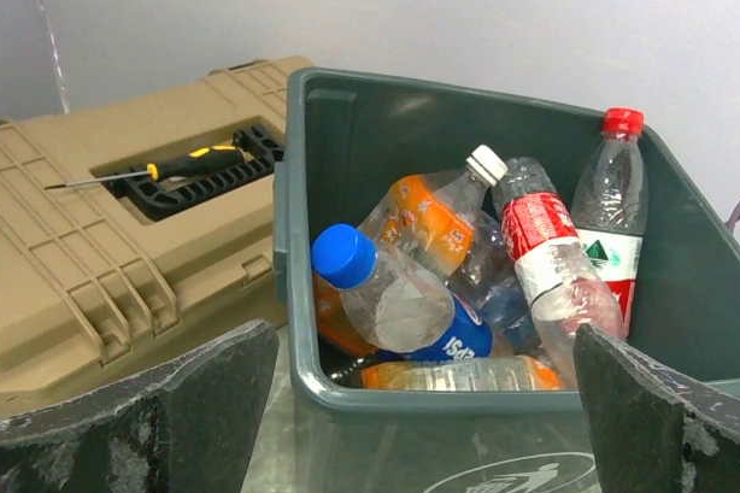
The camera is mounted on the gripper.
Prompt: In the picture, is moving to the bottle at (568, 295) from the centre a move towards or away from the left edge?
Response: away from

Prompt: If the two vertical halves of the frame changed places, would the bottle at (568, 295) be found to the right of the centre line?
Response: no

